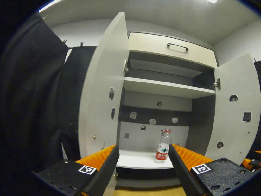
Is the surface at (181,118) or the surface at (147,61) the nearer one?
The surface at (147,61).
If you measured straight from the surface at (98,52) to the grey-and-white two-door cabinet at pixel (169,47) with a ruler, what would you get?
About 15.7 in.
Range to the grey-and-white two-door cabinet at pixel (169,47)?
About 16.2 in.
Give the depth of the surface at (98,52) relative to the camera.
About 6.2 in.
